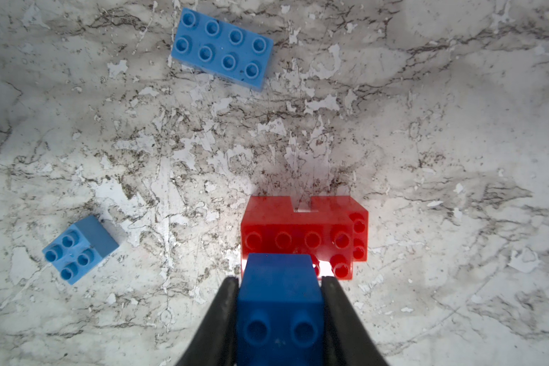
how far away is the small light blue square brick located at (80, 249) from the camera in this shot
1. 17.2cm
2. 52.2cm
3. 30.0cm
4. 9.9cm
1
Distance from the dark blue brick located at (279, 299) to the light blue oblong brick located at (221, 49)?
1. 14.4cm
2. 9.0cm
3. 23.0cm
1
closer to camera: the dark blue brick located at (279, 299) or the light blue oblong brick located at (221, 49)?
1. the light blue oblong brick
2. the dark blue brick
2
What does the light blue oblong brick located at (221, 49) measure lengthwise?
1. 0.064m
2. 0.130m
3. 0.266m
1
